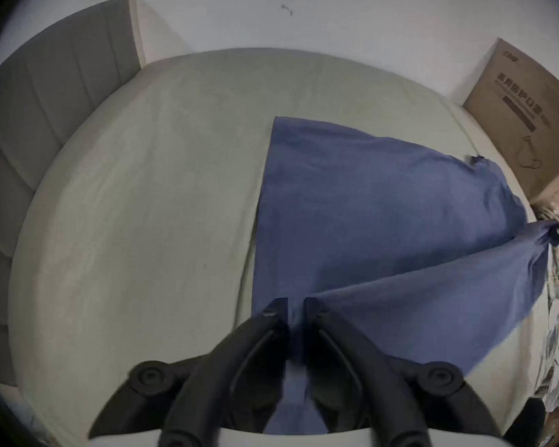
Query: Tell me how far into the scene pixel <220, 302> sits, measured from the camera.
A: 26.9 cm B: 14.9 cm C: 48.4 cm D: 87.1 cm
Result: B
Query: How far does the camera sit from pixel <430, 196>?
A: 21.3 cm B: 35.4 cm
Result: A
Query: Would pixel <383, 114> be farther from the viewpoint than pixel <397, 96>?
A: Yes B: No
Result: B
